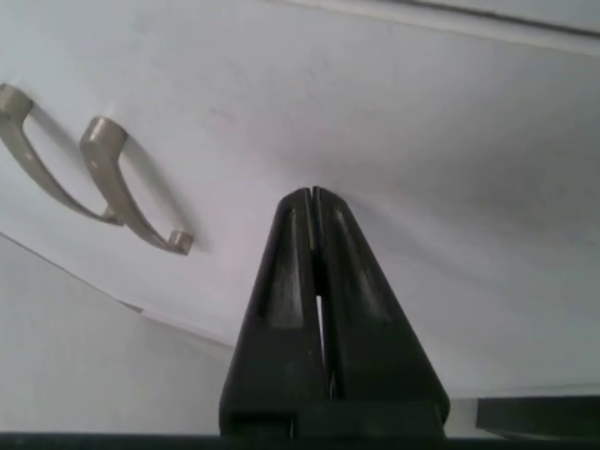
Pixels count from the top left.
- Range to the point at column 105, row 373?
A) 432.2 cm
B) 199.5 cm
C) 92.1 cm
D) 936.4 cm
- C)
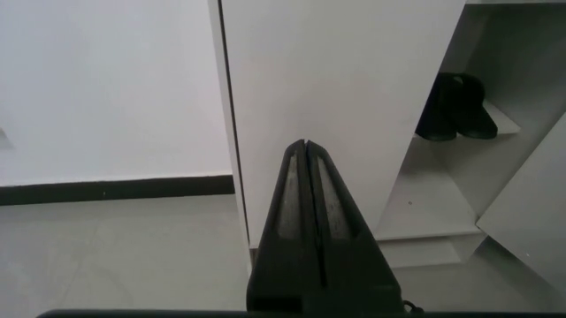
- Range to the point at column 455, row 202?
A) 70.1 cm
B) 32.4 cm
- A)
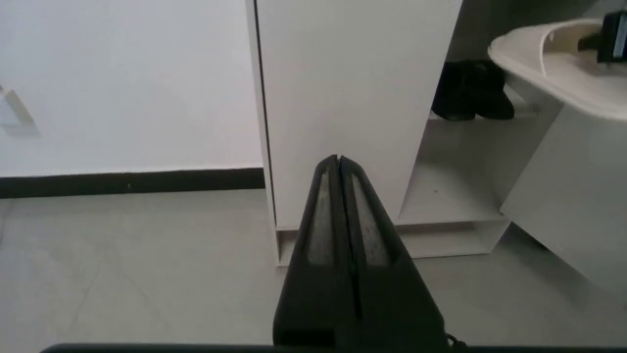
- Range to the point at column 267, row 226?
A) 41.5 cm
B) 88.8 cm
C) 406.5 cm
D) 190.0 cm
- B)
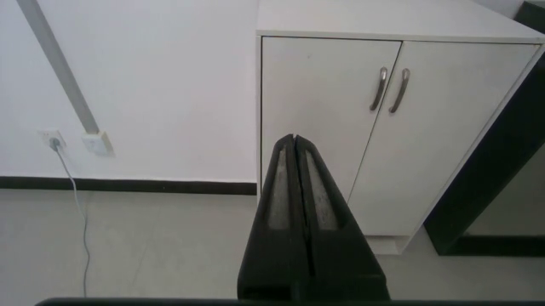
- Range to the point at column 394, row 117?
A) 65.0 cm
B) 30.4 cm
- A)
